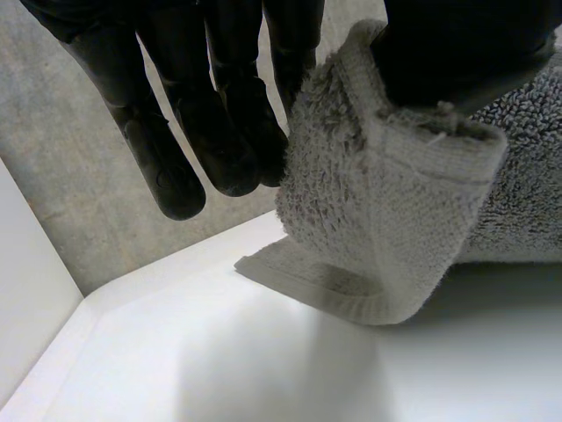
is point <60, 112> closer than 300mm to the camera
A) Yes
B) No
Answer: B) No
700mm: is point <5, 123> farther than that from the camera?
A) No
B) Yes
Answer: A) No
What's the camera's distance to point <57, 177>?
A) 92mm
B) 545mm
C) 166mm
D) 301mm
Answer: B) 545mm
Based on this photo, what's the distance between point <5, 123> and point <100, 112>?
A) 134mm
B) 79mm
Answer: A) 134mm
Please compute the straight-line distance between point <57, 177> and point <2, 287>.
A) 24mm
B) 48mm
C) 203mm
D) 99mm
Answer: C) 203mm
